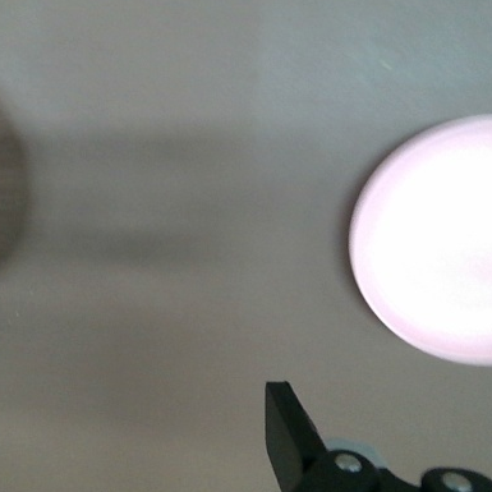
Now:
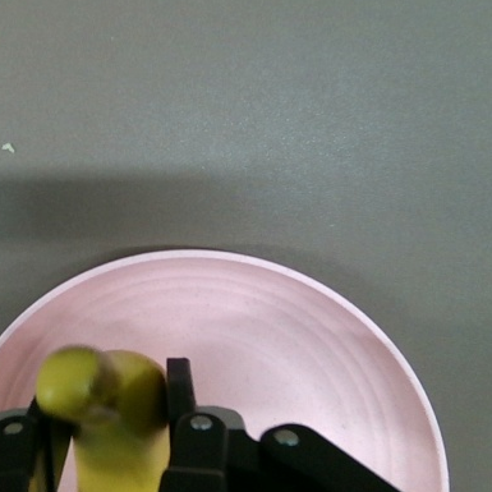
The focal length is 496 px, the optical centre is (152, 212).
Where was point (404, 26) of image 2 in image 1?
out of view
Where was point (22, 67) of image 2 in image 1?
[403, 18]
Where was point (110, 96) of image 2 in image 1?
[455, 35]
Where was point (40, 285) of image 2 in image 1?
[399, 141]
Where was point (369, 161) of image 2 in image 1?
out of view
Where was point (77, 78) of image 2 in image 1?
[436, 24]
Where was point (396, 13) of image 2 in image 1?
out of view
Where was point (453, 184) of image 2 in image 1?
out of view
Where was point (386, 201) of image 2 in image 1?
out of view
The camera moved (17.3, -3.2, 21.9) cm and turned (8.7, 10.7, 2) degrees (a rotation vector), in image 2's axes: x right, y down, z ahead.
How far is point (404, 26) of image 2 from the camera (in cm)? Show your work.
Match in image 1: out of view, so can't triangulate
Depth ≈ 20.4 cm
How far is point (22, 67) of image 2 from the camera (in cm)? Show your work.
Match in image 1: (403, 18)
Lens distortion: small
Without the rotation = (403, 18) rotated by (-8.7, -10.7, -2) degrees = (283, 105)
Disparity in x = 283 - 22 = 261 px
Pixels from centre = 283 - 152 = 131 px
Depth = (focal length × move right - pixels from centre × move ahead) / disparity = (496 × 17.3 - 131 × 21.9) / 261 = (8580.8 - 2868.9) / 261 = 5711.9 / 261 = 21.9 cm
